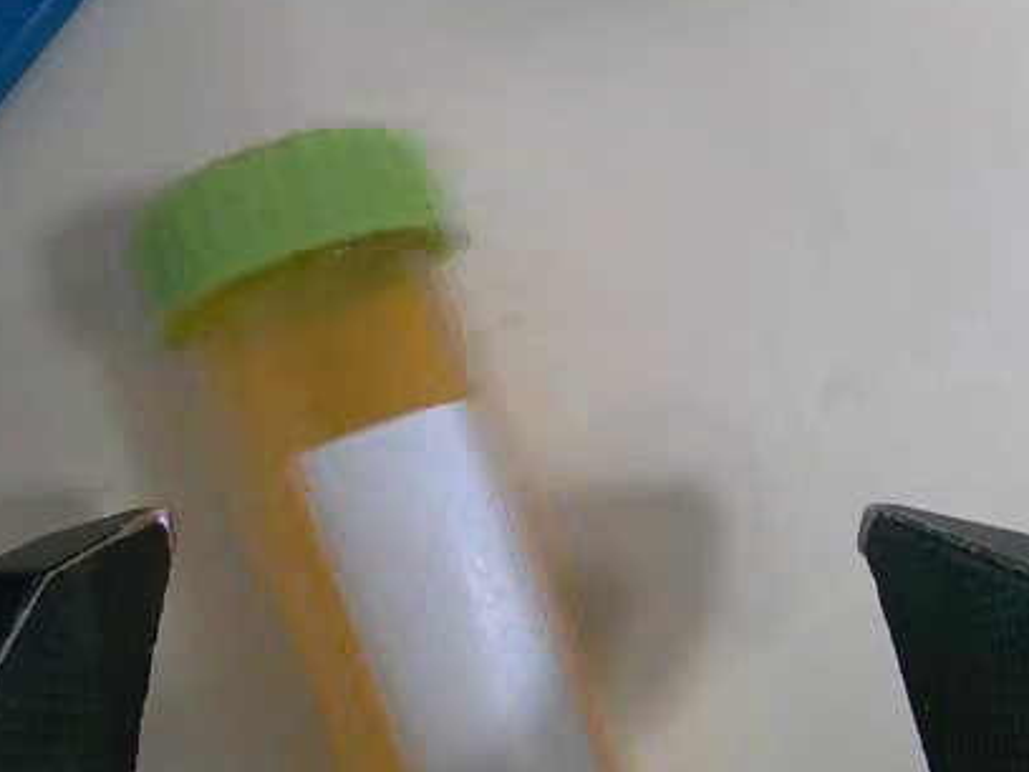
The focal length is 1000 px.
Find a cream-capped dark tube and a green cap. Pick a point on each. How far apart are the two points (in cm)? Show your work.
Cream-capped dark tube: at (288, 263), depth ≈ 10.4 cm
Green cap: at (278, 200), depth ≈ 10.4 cm
Difference across the image ≈ 0.6 cm
Depth difference = 10.4 - 10.4 = 0.0 cm
Straight-line distance = sqrt(difference across the image^2 + depth difference^2) = sqrt(0.6^2 + 0.0^2) = 0.6 cm
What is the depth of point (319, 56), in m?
0.128
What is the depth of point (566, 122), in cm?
12.7
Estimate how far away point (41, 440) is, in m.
0.121
